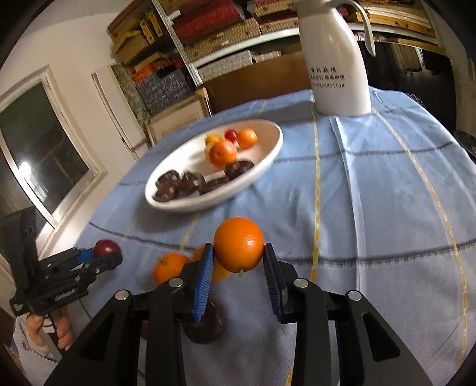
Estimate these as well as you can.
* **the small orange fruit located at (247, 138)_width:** 37 millimetres
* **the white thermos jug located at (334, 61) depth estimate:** 238 millimetres
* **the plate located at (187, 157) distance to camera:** 391 millimetres
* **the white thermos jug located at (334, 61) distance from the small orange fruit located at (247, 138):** 245 millimetres
